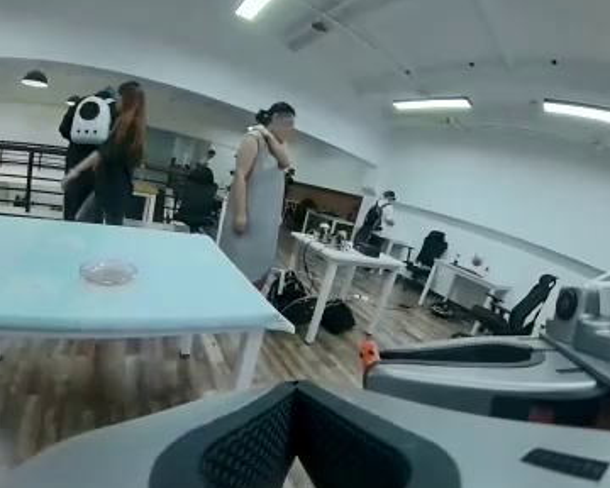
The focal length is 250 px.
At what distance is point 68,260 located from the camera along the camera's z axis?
22.53 inches

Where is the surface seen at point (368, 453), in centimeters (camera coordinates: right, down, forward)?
(2.0, 6.2, 6.2)

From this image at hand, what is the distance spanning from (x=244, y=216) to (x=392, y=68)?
344.6 centimetres

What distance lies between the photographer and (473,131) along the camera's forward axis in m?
3.69

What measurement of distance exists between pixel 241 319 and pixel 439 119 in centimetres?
477.1

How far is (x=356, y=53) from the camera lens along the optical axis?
10.641ft

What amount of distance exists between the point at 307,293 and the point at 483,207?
3264mm

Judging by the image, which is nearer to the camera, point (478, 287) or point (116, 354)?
point (116, 354)

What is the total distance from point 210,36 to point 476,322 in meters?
5.04

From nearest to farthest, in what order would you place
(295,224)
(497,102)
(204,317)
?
(204,317) → (497,102) → (295,224)

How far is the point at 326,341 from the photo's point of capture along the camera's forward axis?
6.369 feet

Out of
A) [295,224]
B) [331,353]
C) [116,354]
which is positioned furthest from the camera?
[295,224]

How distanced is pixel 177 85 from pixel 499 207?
4.73 meters

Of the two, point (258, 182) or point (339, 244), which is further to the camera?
point (339, 244)

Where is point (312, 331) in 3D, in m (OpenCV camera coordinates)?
(0.061, 0.646, 1.821)

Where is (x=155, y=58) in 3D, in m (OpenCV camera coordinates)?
(-1.760, -2.295, 2.443)

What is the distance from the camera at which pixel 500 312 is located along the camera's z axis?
256.0 cm

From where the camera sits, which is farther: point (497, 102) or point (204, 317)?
point (497, 102)

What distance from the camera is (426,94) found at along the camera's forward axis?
11.085 feet

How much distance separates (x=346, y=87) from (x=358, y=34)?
1874 mm

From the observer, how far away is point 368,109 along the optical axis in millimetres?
4562

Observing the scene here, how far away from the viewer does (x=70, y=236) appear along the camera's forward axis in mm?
714

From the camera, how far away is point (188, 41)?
2580 millimetres
